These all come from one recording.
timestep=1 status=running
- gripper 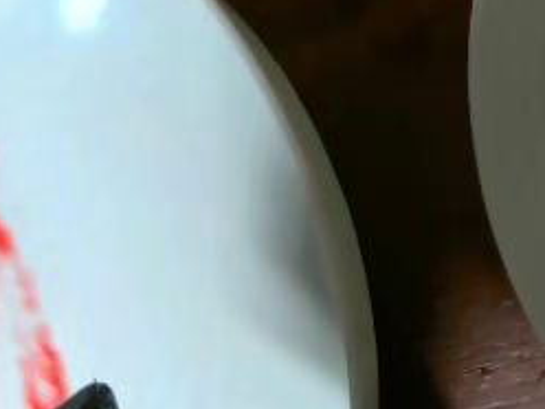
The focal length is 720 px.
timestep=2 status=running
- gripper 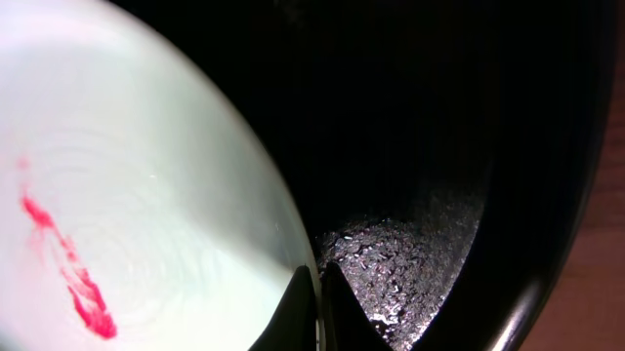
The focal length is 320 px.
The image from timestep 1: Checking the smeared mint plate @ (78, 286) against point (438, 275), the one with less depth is point (438, 275).
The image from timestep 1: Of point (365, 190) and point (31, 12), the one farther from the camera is point (31, 12).
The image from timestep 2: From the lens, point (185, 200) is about 0.11 m away.
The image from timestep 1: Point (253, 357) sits 0.17 m from the camera.
